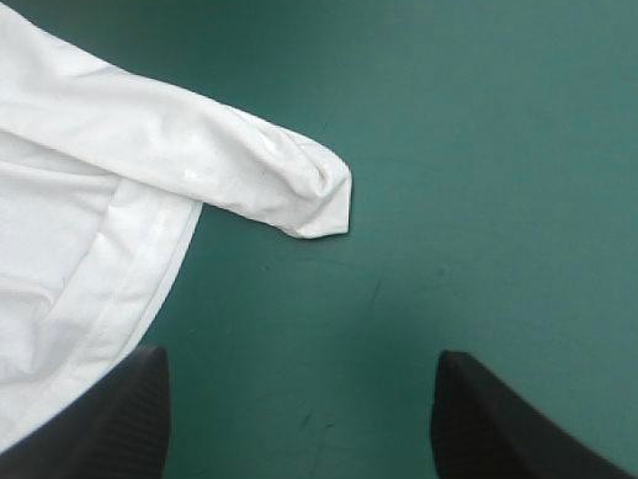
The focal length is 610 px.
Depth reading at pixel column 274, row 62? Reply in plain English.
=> Somewhere near 374 millimeters.
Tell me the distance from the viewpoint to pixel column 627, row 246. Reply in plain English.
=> It's 336 millimeters away.
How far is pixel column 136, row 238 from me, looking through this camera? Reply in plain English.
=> 368 millimeters from the camera.
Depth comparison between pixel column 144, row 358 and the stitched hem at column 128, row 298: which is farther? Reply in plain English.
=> The stitched hem at column 128, row 298, by depth.
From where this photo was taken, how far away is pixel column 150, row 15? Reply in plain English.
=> The camera is 388 millimeters from pixel column 150, row 15.
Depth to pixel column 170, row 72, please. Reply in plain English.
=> The depth is 381 millimeters.
